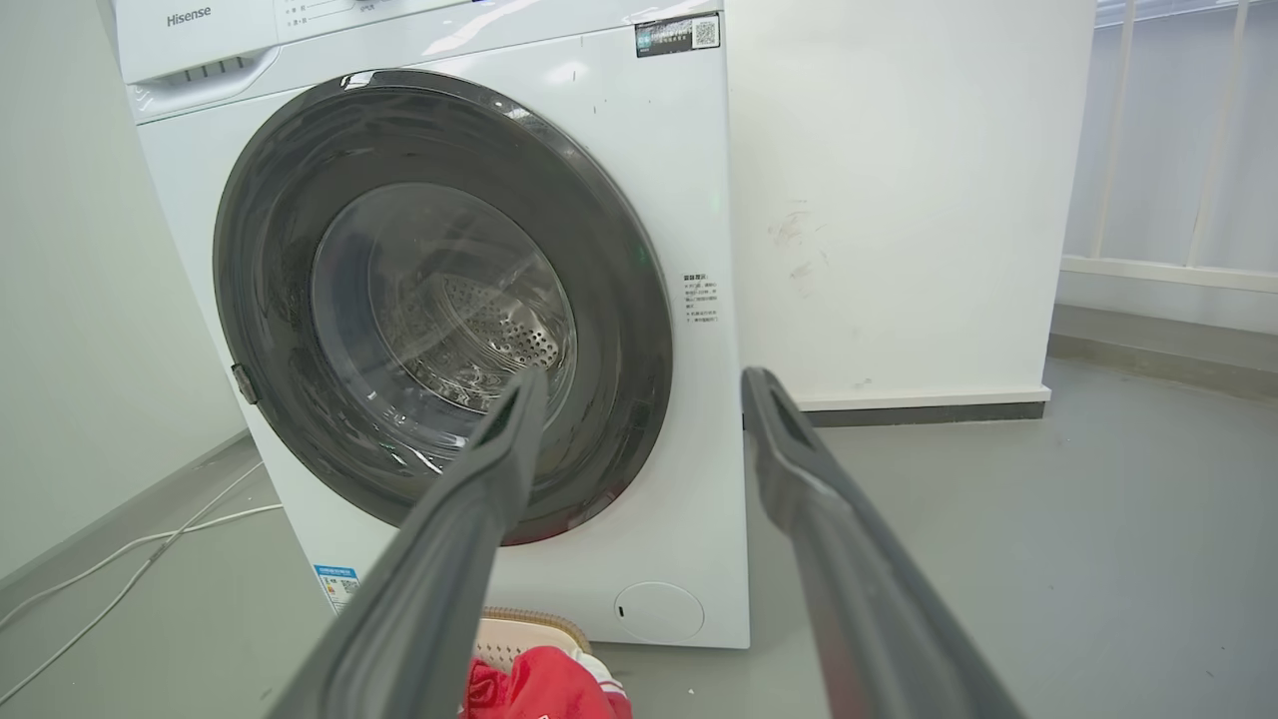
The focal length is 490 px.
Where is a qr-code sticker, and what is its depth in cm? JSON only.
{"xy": [678, 33], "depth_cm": 38.1}
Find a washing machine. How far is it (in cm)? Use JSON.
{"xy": [689, 479], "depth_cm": 53.4}
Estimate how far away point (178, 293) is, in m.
1.17
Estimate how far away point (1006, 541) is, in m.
0.77
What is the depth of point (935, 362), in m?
1.05
